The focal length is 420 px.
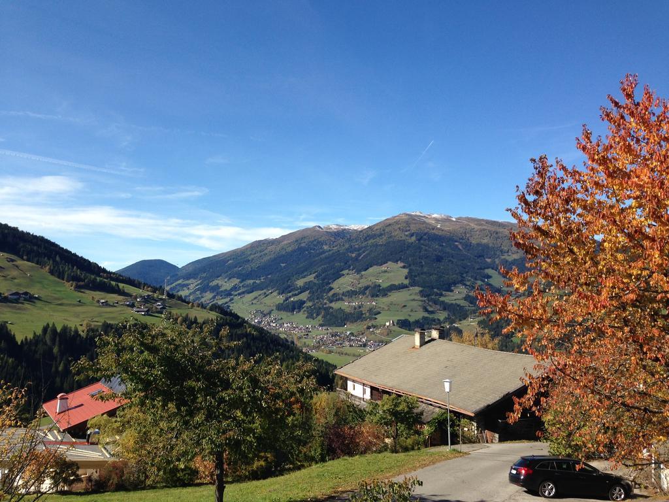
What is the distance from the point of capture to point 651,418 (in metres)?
9.71

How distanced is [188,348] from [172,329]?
1.08 metres

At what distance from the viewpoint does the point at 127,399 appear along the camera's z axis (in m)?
14.3

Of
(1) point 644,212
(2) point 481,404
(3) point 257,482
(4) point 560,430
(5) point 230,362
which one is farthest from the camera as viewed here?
(2) point 481,404

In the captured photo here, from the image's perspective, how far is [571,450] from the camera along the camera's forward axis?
19578 millimetres

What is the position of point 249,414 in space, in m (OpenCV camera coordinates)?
(-2.88, 5.57, 14.31)

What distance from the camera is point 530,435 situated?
30.4 m

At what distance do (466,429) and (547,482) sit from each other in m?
13.5

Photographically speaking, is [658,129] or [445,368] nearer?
[658,129]

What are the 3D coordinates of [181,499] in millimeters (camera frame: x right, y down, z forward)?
(-7536, 12228, 20688)

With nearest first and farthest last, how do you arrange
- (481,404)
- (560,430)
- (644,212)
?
1. (644,212)
2. (560,430)
3. (481,404)

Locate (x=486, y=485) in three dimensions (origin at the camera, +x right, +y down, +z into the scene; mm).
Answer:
(6490, 10035, 17969)

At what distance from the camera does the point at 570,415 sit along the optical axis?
1039cm

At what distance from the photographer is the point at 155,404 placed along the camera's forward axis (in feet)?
45.1

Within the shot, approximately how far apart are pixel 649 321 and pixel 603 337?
0.99 m

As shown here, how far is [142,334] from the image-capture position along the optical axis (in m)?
14.6

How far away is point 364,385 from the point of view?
44.9 meters

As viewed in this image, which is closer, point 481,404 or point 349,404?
point 481,404

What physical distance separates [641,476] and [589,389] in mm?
12761

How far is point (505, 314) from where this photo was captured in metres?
9.61

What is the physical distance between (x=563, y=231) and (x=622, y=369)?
3430 millimetres

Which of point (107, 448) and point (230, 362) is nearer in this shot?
point (230, 362)

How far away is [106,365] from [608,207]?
1508 cm
